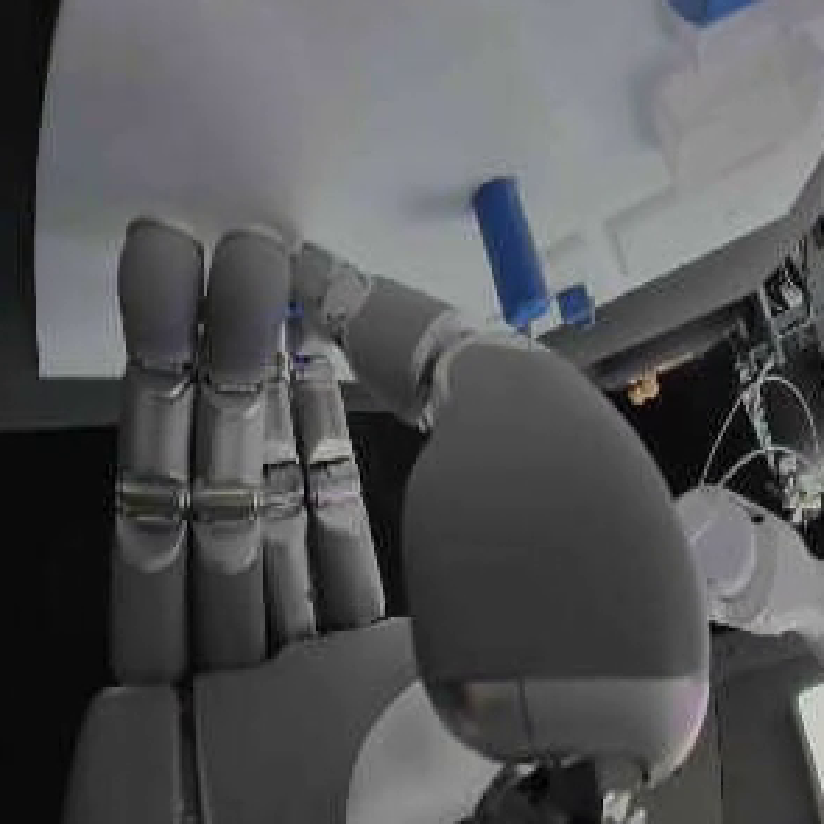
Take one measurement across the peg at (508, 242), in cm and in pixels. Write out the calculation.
Actual size ~ 4.0 cm
Endpoints: (492, 181), (530, 321)
Apparent size = sqrt((530 - 492)**2 + (321 - 181)**2) = 145 px
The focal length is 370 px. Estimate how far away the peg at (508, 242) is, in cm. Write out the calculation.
Depth = focal length * actual size / apparent size = 370 * 4.0 / 145 = 10.2 cm
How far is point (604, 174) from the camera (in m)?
0.134
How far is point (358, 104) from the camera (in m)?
0.088
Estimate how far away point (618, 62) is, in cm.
8.3
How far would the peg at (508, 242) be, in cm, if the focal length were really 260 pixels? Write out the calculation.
Depth = focal length * actual size / apparent size = 260 * 4.0 / 145 = 7.2 cm
